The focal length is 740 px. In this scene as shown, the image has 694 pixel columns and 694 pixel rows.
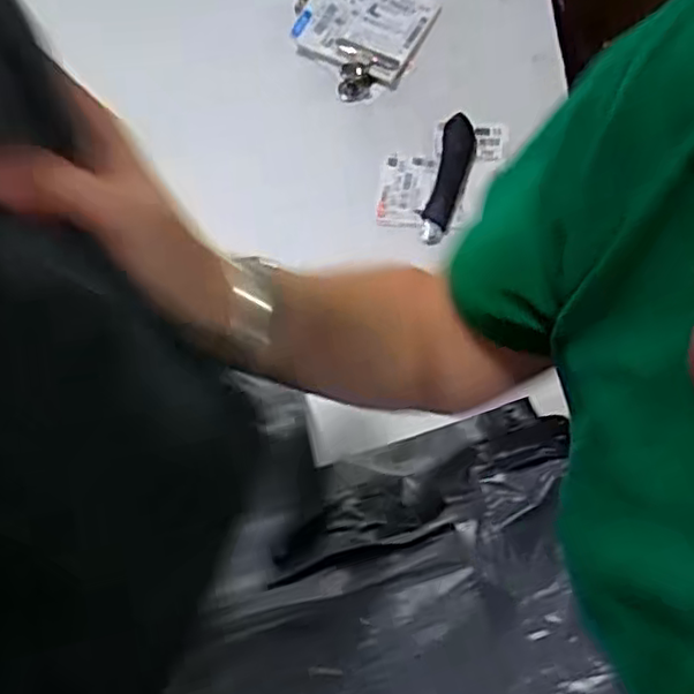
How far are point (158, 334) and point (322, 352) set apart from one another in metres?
0.103

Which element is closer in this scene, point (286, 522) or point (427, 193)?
point (286, 522)

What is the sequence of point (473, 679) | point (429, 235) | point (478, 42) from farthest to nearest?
1. point (478, 42)
2. point (429, 235)
3. point (473, 679)

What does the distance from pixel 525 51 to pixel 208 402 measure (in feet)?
2.255

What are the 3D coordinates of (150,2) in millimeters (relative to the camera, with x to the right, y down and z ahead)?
(-360, -630, 1360)

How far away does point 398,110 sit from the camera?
83.5cm

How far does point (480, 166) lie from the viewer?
785 millimetres

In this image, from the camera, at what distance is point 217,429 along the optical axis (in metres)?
0.327

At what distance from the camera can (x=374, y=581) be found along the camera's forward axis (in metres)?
0.504

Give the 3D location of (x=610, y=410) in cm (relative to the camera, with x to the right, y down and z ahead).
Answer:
(11.5, 2.8, 32.6)

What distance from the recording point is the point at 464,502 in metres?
0.529

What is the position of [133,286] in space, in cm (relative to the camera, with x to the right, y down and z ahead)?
(-8.5, -2.4, 29.4)

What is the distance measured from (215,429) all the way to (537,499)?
0.898 ft

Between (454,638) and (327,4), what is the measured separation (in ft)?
2.240

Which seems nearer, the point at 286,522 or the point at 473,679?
the point at 473,679

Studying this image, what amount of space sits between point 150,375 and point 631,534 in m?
0.220

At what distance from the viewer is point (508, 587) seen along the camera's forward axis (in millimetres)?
505

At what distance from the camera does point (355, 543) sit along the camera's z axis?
596mm

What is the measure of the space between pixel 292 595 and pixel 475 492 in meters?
0.147

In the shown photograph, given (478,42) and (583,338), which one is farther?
(478,42)

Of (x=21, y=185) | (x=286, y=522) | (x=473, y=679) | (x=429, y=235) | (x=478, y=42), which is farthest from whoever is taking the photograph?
(x=478, y=42)

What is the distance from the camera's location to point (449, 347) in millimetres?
430

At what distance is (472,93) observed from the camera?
84.4 cm
